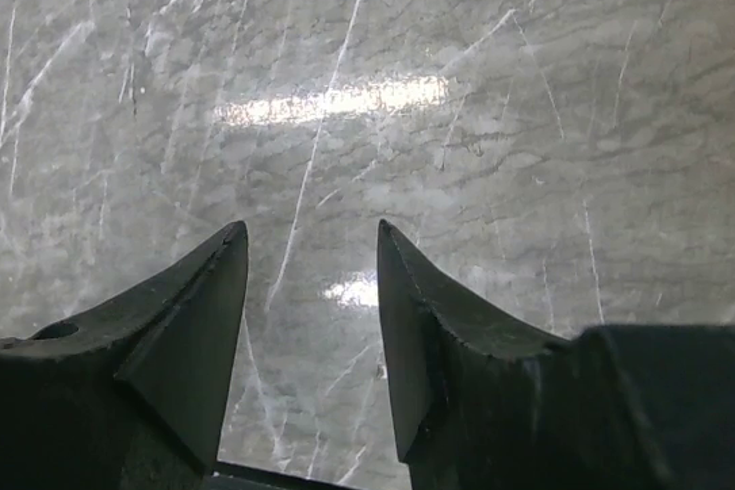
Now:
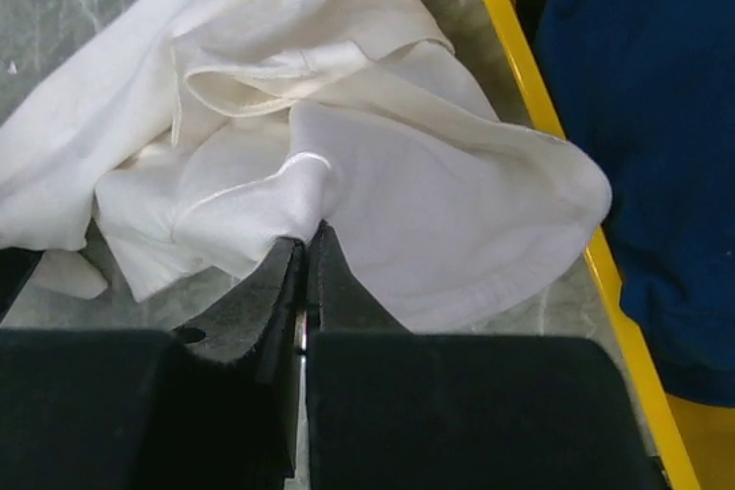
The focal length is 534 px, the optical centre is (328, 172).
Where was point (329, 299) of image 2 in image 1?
on the gripper
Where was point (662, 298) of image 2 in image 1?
out of view
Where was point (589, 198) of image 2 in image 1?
out of view
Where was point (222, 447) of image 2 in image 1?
on the gripper
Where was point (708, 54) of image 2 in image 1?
out of view
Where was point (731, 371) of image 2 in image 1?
out of view
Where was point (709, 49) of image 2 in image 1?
out of view
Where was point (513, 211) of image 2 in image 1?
out of view
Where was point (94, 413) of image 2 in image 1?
on the gripper
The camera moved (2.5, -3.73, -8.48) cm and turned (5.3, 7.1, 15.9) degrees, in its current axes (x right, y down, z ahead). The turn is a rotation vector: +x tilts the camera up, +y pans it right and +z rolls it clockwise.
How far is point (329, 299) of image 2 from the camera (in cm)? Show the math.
Same point in image 1: it moves with the camera, so can't triangulate
Depth by eye ≈ 9.2 cm
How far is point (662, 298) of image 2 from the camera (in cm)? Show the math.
Same point in image 1: out of view, so can't triangulate
Depth by eye ≈ 25.2 cm
